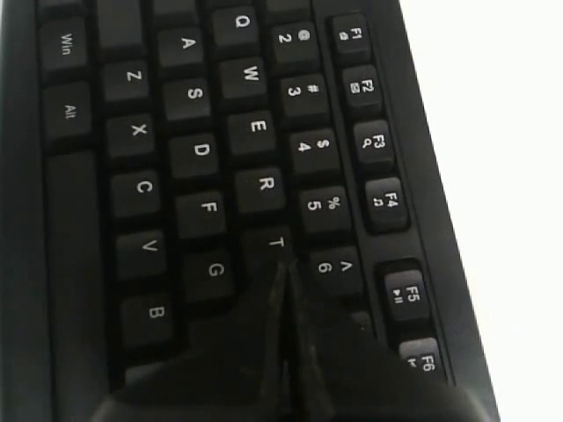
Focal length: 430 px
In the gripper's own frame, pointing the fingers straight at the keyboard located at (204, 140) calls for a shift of 26 mm to the left and 41 mm up.
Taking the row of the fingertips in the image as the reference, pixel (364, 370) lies below it.
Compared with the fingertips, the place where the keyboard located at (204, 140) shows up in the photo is higher.
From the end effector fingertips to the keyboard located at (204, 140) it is 60 mm.
